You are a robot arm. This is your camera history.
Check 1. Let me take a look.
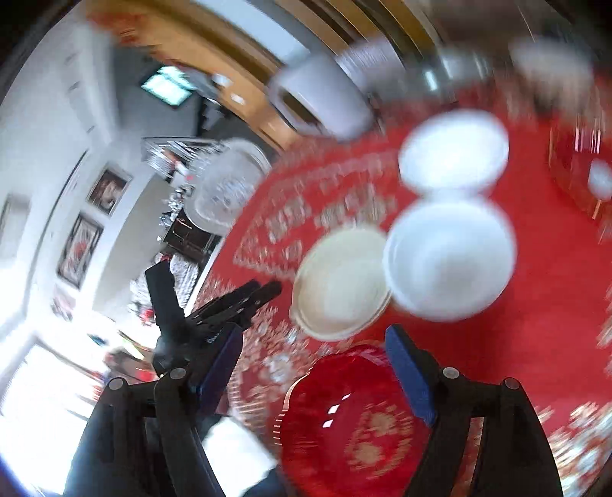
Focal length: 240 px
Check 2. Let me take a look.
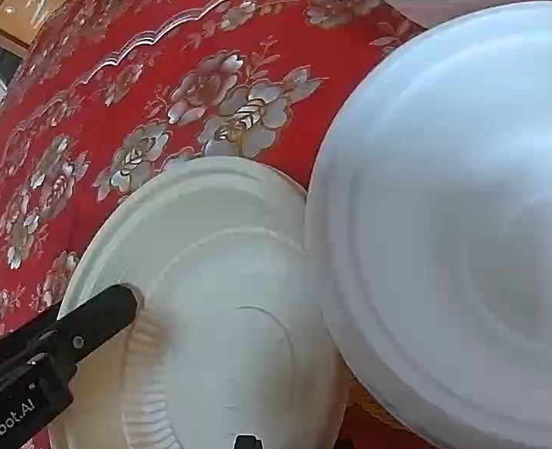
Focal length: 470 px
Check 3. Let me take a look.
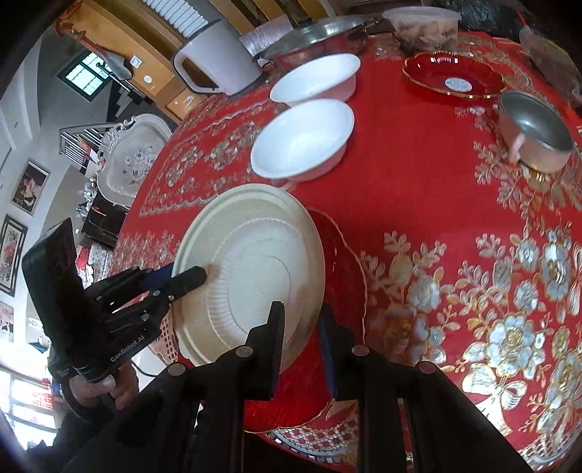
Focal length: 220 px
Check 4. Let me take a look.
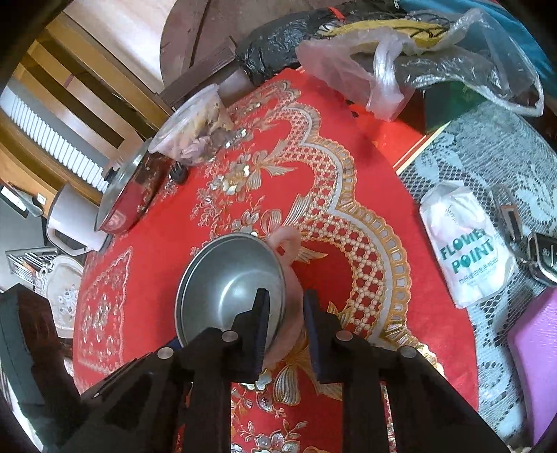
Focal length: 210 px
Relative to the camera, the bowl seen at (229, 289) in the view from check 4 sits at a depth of 185 mm.
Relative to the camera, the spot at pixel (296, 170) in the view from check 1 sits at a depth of 672 mm.
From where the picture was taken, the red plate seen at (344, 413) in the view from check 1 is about 222 mm away.
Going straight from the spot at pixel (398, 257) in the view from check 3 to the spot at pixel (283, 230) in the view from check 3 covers 100 mm.
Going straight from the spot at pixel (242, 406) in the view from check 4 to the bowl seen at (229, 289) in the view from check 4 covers 108 mm.
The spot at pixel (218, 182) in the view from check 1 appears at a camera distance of 1049 mm.
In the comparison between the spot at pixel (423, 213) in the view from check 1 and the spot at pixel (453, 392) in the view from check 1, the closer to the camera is the spot at pixel (453, 392) in the view from check 1.
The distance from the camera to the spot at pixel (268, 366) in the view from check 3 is 77 mm.
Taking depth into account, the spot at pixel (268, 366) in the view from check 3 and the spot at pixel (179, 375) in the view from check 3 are 35 mm apart.
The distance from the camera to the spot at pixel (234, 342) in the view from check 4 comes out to 76 mm.
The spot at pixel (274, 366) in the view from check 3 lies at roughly 77 mm from the camera.
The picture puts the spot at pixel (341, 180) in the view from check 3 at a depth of 239 mm.
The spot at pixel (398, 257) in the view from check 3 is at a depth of 180 mm.
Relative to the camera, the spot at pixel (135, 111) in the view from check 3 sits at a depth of 2376 mm.
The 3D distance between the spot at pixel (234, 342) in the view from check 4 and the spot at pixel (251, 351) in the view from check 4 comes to 8 mm.
